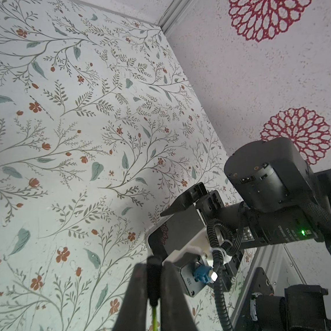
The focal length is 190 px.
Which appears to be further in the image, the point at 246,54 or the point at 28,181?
the point at 246,54

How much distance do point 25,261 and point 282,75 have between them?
26.86 inches

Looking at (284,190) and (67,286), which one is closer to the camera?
(284,190)

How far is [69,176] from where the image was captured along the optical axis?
0.272m

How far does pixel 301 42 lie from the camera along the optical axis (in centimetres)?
50.8

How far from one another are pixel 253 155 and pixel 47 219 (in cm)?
24.5

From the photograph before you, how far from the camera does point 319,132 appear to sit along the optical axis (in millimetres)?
535

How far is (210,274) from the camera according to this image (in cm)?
20.7

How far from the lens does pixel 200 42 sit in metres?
0.665

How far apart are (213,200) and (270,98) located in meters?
0.467

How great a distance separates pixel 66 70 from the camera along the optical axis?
0.329m

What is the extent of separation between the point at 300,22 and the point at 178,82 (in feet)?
1.088

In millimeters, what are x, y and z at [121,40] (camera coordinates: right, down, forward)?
(-107, -282, 461)

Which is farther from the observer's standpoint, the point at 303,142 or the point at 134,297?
the point at 303,142

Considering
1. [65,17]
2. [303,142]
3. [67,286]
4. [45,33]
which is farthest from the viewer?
[303,142]

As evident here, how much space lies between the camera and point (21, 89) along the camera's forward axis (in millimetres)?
269

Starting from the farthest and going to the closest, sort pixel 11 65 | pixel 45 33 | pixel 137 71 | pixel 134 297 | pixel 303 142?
pixel 303 142, pixel 137 71, pixel 45 33, pixel 11 65, pixel 134 297

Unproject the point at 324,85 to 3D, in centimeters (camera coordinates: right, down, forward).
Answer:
(40.2, -19.0, 50.1)

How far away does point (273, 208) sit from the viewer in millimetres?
197

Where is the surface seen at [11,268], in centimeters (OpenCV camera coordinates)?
(-16.2, 10.1, 20.1)

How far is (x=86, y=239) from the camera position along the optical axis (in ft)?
0.847

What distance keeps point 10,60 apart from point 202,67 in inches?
22.62
